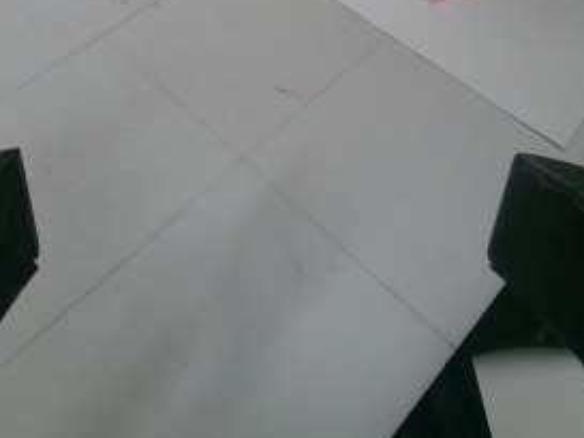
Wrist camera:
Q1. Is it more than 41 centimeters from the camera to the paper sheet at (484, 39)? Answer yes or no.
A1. No

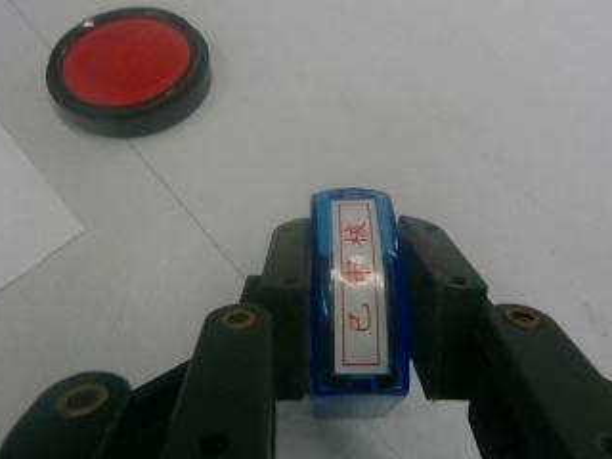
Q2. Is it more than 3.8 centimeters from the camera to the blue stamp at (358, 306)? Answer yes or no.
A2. Yes

